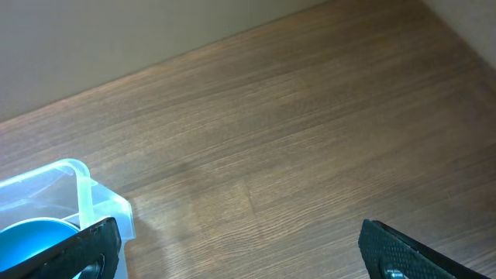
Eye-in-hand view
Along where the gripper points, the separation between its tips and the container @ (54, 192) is 0.19 m.
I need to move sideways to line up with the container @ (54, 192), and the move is 0.24 m left.
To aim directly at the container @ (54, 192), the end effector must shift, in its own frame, down.
